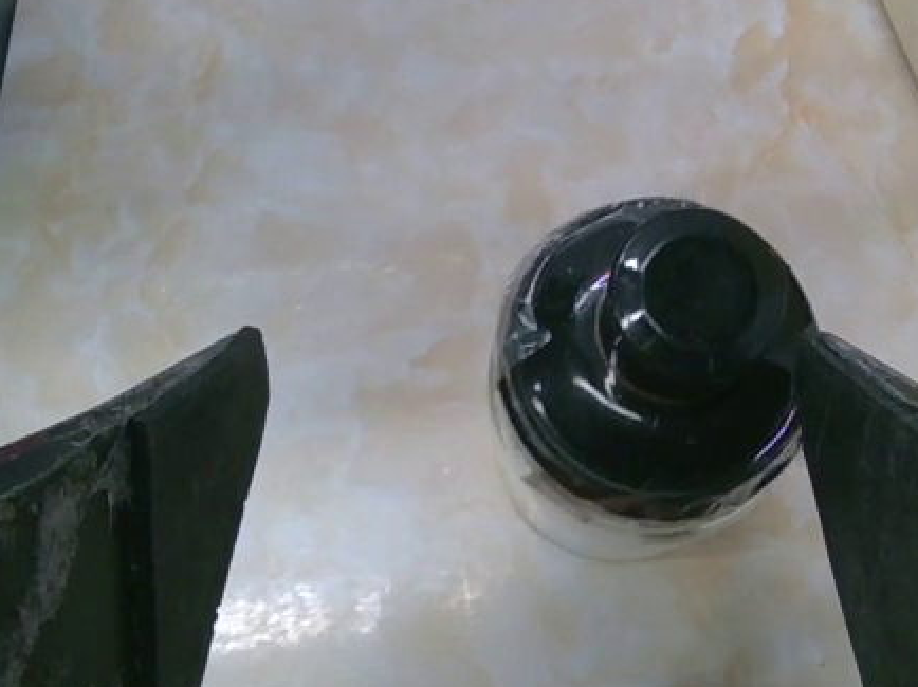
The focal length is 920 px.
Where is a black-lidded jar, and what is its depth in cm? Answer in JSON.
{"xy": [656, 320], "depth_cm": 12.6}
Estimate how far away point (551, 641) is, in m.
0.240
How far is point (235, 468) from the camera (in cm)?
13.4
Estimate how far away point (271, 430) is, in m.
0.259
